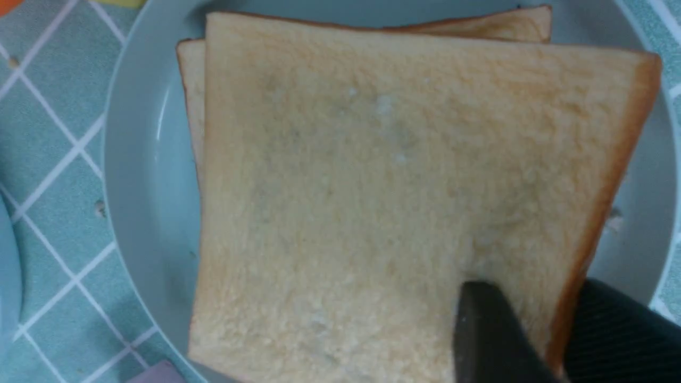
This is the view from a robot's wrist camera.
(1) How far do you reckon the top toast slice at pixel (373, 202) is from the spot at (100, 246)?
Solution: about 15.3 cm
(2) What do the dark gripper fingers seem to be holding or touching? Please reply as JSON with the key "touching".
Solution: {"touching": "slice of bread"}
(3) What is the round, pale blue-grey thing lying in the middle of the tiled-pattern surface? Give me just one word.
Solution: Plate
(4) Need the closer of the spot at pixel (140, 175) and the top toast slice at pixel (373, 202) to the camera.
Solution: the top toast slice
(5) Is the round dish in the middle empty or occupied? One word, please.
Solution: Occupied
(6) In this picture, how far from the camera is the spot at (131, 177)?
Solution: about 18.3 cm
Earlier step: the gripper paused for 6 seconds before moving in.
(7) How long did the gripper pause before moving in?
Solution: It paused for 6 seconds.
